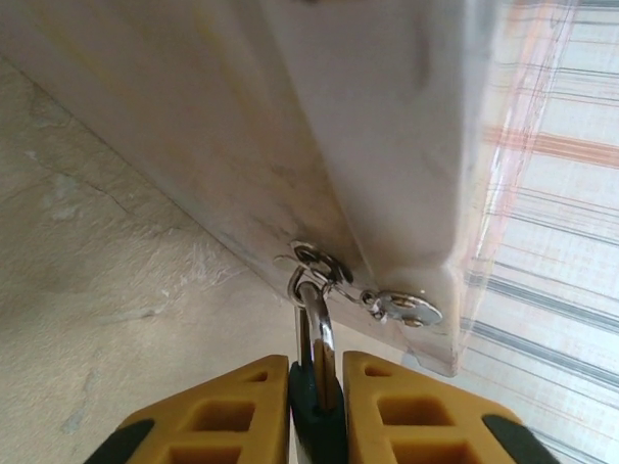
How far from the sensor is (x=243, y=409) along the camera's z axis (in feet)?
0.232

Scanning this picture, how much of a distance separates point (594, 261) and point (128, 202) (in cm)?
64.0

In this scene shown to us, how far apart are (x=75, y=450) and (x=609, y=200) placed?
2.197 ft

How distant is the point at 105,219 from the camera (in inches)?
4.02

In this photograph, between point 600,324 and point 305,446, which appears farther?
point 600,324

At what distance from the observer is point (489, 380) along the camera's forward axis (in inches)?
23.47

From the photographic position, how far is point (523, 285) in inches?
23.24

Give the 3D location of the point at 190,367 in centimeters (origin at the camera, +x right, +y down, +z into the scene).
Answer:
(-4.5, 5.2, 15.2)

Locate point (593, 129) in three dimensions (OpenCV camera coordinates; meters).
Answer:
(0.415, -0.150, 0.572)

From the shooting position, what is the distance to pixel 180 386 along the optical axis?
0.150 metres

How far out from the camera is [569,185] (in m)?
0.578

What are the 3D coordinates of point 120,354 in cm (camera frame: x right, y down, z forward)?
(-5.7, 3.7, 12.0)

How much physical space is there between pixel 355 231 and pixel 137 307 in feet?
0.277

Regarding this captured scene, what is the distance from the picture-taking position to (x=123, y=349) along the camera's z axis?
0.120 m

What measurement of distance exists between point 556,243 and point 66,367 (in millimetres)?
637

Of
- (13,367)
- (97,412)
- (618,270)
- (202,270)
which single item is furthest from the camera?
(618,270)

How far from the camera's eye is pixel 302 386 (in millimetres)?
79

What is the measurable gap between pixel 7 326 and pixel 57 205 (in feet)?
0.096

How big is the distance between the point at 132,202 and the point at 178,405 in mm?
60

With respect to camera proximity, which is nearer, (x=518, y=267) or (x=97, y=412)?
(x=97, y=412)

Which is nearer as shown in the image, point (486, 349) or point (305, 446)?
point (305, 446)

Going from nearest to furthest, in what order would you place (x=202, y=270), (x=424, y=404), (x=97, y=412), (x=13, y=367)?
(x=424, y=404), (x=13, y=367), (x=97, y=412), (x=202, y=270)

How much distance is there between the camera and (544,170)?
1.946 feet
